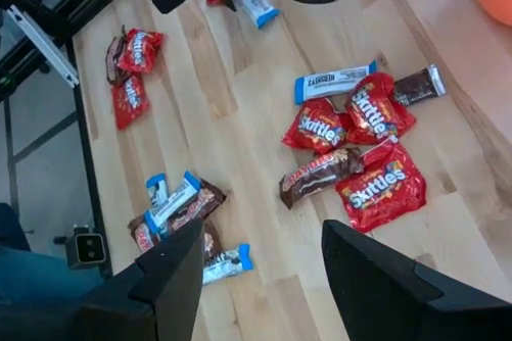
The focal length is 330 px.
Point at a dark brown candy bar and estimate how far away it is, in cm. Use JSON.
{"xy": [331, 167], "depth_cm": 34.4}
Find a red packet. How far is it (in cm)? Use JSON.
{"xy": [381, 117], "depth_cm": 32.1}
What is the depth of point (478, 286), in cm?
28.7
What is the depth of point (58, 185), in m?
1.909
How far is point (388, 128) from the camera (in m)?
0.323
